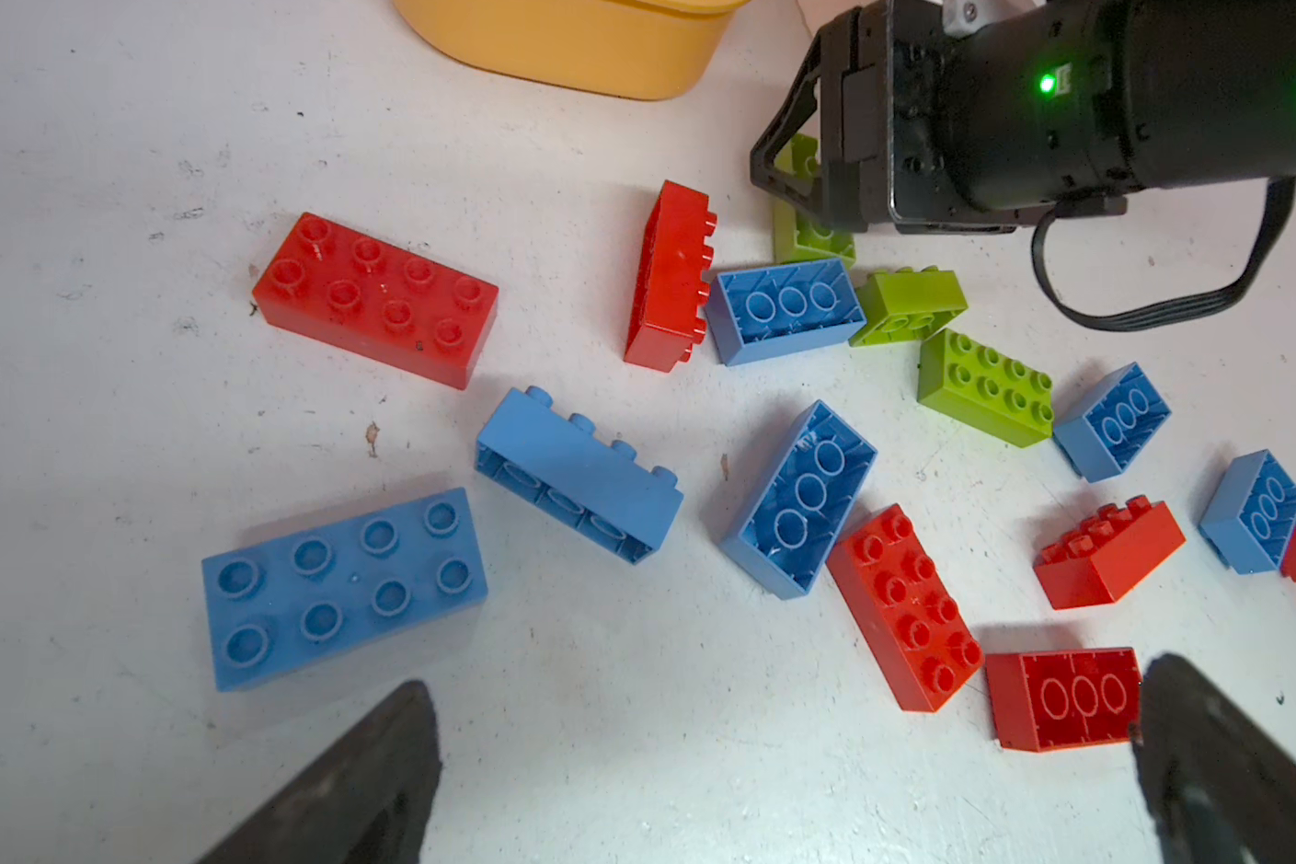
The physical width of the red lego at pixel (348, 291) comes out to 3.5 cm.
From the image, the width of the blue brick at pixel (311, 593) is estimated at 3.2 cm.
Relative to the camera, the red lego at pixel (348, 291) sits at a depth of 19.7 cm.
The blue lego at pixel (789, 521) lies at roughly 22.7 cm from the camera.
